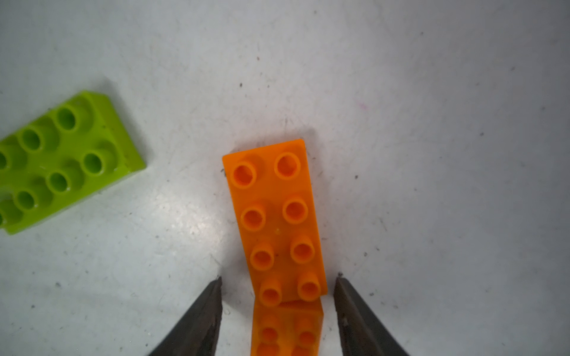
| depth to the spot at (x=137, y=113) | 8cm. |
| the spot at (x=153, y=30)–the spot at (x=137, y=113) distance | 3cm. |
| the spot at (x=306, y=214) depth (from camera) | 8cm. |
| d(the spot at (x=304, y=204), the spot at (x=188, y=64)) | 7cm. |
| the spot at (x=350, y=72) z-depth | 8cm. |
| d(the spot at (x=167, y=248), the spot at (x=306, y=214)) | 7cm. |
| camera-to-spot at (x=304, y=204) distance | 8cm. |
